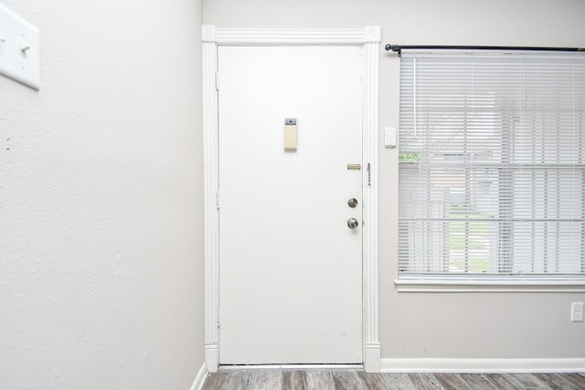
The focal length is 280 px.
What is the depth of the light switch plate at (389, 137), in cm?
174.0
